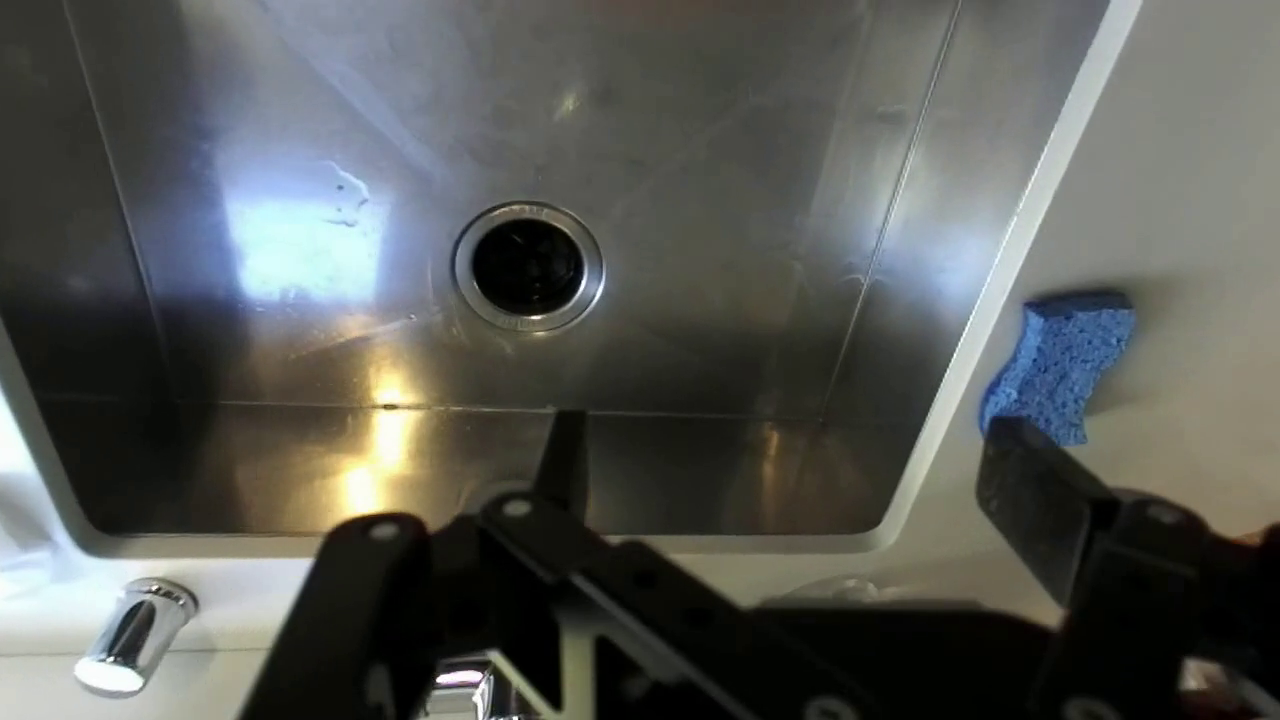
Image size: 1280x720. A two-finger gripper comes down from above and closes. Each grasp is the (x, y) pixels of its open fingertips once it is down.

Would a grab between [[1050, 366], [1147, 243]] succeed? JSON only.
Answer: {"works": false, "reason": "finger_hits_object"}

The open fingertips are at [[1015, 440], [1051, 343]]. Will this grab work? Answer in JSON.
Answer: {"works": false, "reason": "finger_hits_object"}

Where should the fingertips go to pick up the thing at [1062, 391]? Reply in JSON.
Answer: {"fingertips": [[1020, 407], [1052, 292]]}

